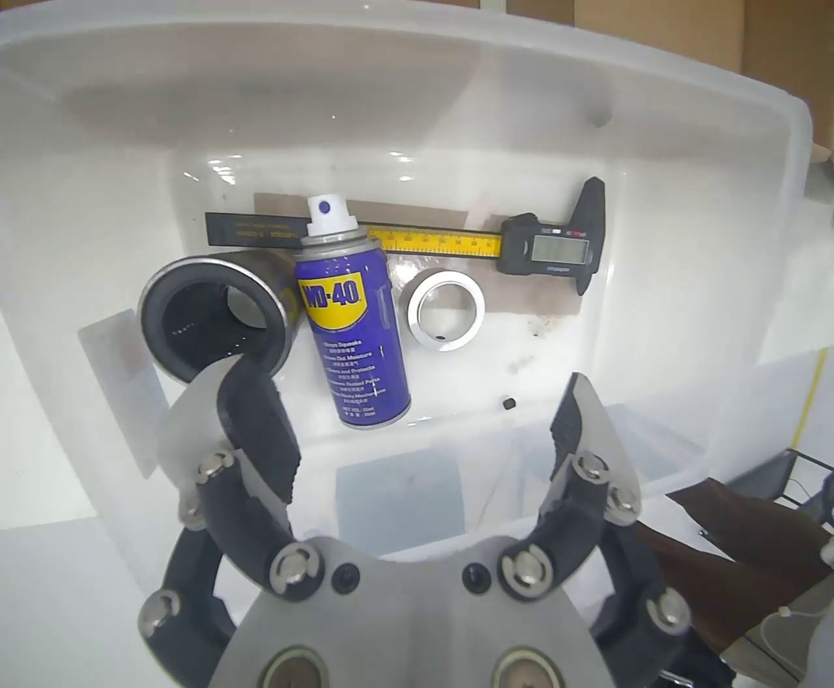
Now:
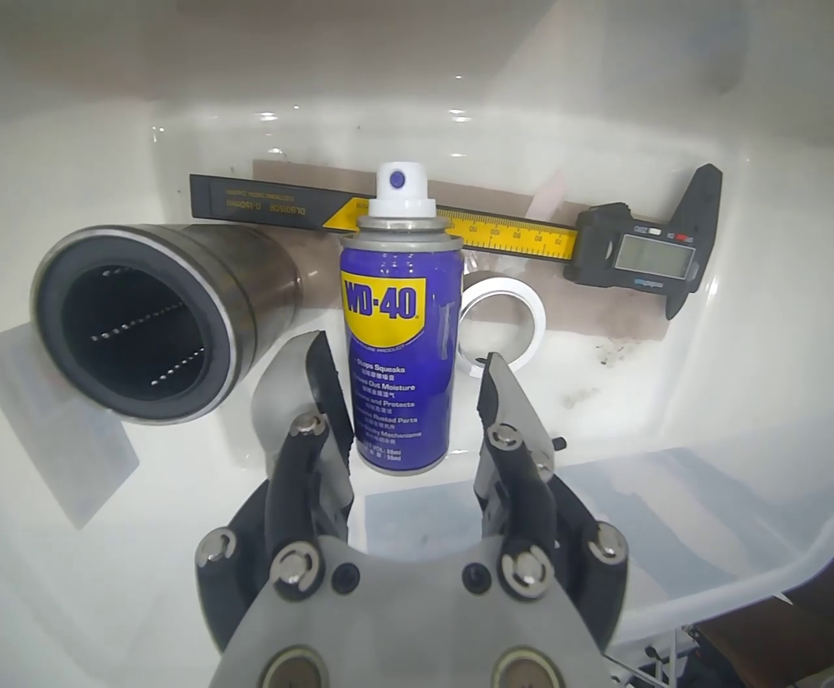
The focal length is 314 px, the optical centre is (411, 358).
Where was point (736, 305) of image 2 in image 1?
[634, 282]
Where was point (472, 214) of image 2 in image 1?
[422, 229]
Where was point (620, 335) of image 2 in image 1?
[545, 312]
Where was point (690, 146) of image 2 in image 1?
[581, 165]
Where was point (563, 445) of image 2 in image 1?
[513, 404]
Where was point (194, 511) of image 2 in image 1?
hidden
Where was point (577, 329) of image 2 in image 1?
[512, 309]
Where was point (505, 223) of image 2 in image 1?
[447, 233]
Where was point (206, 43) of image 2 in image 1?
[212, 105]
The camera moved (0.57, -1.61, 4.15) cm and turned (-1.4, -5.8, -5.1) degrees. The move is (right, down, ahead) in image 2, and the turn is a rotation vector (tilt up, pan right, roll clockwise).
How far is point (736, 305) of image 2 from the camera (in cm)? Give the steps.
Match in image 1: (634, 282)
Lens distortion: too large to triangulate
Estimated depth ≈ 17.2 cm
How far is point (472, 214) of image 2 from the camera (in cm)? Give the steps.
Match in image 1: (422, 229)
Lens distortion: small
Corrected for the turn = (422, 229) rotated by (1.4, 5.8, 5.1) degrees = (466, 221)
Shift in y = 221 - 214 = 7 px, too small to triangulate
Estimated depth ≈ 12.9 cm
